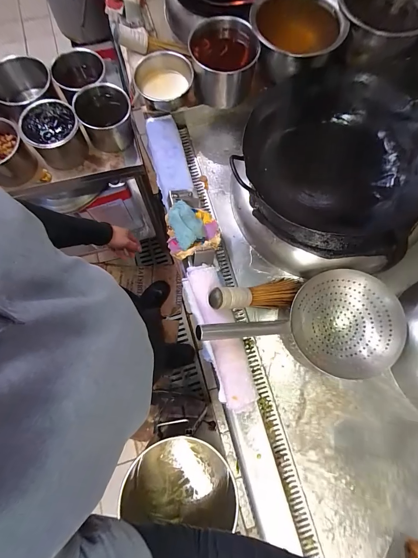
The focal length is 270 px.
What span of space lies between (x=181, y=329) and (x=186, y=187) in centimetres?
87.7

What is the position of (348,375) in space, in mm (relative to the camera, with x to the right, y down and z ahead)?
(313, 216, 598)

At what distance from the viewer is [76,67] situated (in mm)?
823

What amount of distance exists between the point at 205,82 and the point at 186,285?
588 millimetres

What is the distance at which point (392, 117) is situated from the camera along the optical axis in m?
0.656

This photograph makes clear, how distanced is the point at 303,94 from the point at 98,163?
0.615 metres

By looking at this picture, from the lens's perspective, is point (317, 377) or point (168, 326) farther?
point (168, 326)

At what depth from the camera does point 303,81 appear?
669 millimetres

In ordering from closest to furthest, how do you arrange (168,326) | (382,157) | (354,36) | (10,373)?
(10,373) → (382,157) → (354,36) → (168,326)

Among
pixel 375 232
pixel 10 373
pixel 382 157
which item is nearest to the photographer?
pixel 10 373

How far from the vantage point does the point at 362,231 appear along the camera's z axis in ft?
2.048

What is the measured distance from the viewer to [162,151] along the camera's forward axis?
80.6 centimetres

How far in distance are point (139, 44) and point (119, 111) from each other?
0.203 m

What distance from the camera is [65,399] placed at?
0.213m

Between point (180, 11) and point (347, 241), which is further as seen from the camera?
point (180, 11)

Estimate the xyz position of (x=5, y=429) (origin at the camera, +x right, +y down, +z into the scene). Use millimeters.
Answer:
(-124, 92, 163)

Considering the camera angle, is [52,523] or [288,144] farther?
[288,144]

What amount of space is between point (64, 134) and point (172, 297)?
0.926m

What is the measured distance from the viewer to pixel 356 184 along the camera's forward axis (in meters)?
0.695

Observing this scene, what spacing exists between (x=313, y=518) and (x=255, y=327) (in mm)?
460

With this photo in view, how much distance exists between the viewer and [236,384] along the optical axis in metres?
0.583

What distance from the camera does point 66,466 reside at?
0.610ft

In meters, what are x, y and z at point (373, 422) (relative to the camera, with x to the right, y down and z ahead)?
(0.405, 0.355, 0.658)
